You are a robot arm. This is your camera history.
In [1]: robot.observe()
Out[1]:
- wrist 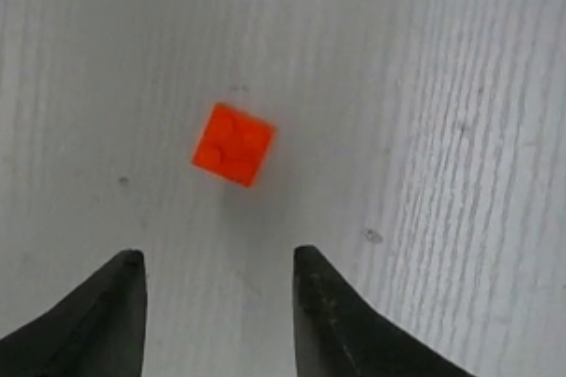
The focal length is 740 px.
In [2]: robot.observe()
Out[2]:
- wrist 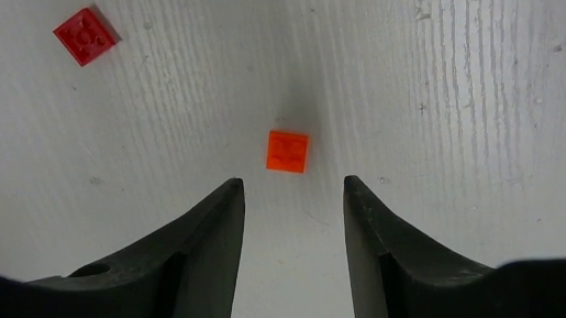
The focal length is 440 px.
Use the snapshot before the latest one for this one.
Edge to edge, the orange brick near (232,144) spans 17 millimetres.
